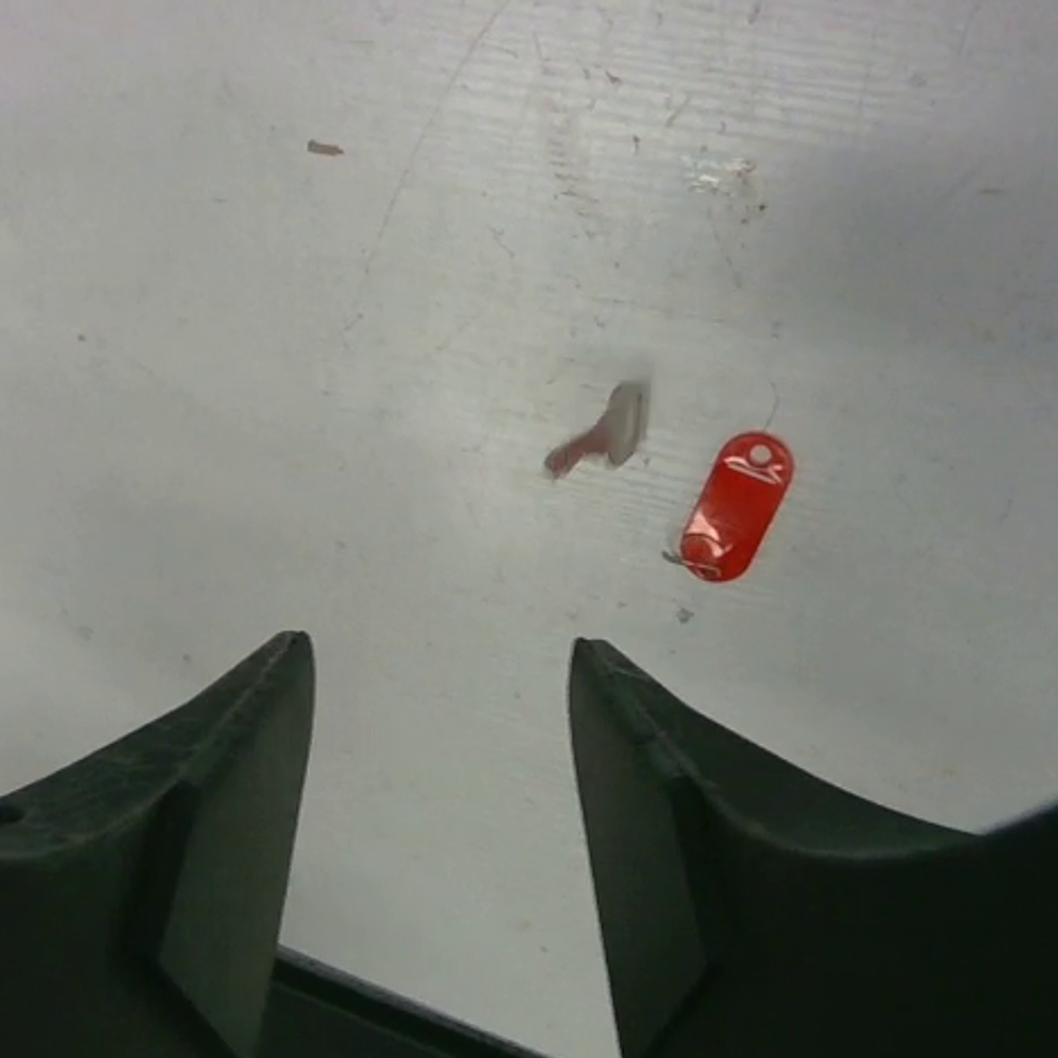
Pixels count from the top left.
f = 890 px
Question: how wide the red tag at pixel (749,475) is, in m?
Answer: Just about 0.022m.

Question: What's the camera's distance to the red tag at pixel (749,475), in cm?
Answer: 26.4cm.

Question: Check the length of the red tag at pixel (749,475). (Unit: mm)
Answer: It measures roughly 49mm.

